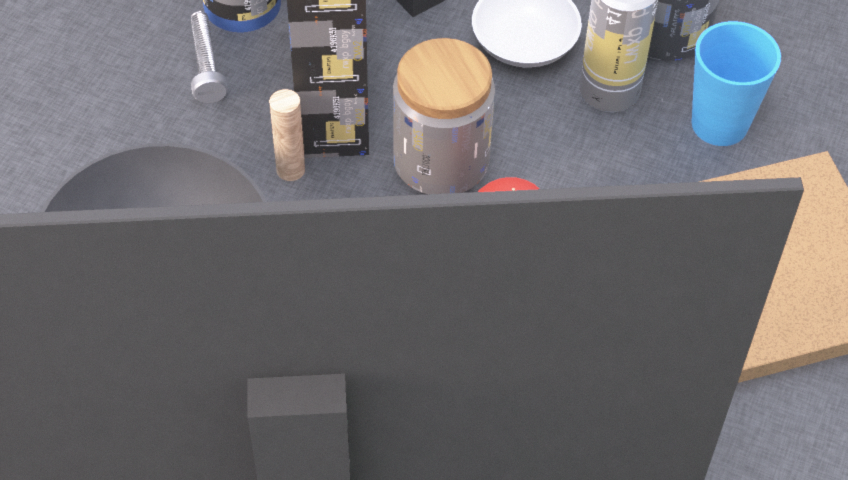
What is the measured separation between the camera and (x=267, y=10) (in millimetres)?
1431

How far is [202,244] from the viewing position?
80.6 cm

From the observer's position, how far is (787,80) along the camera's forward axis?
1.42 metres

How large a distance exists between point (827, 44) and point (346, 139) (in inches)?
17.51

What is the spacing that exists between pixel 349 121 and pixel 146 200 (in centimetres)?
17.6

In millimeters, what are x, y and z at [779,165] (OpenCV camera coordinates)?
(294, -62, 1335)

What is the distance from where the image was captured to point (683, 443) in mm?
1018

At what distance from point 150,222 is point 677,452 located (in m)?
0.41

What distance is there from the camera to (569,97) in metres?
1.40

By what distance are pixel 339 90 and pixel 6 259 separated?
0.52 meters

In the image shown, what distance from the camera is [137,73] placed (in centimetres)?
140.9

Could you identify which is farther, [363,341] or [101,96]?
[101,96]

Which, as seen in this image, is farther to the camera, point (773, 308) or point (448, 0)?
point (448, 0)

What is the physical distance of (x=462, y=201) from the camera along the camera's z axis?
794 millimetres

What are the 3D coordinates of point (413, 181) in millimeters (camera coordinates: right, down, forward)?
(-9, -48, 1326)

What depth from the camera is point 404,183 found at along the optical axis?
1344 millimetres

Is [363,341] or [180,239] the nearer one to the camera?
[180,239]
